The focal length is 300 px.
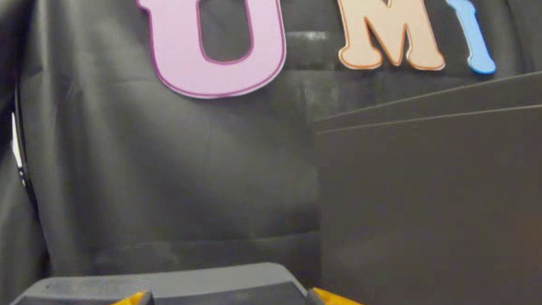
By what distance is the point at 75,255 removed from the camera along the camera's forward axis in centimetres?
43.7

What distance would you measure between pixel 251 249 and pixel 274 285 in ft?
0.846

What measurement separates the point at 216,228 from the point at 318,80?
1.274 feet

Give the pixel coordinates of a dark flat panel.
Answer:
[458,215]

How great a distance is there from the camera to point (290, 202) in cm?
59.2

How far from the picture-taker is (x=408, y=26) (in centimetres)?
61.9

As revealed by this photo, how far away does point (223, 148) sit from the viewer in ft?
1.873

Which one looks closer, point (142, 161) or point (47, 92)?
point (47, 92)

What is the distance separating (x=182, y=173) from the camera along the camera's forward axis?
1.824 ft

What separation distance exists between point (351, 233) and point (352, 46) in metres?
0.458

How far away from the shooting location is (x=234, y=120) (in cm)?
57.4

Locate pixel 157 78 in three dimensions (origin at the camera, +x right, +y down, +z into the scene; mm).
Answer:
(-215, -167, 547)

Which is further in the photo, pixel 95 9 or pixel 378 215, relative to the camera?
pixel 95 9

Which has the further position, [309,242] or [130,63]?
[309,242]

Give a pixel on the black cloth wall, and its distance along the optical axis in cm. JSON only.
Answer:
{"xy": [151, 168], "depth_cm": 54.4}

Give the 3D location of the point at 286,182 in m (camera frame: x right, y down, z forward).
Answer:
(0.031, 0.066, 0.591)

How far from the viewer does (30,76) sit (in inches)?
16.12

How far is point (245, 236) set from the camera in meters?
0.578

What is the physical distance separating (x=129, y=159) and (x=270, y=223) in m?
0.308
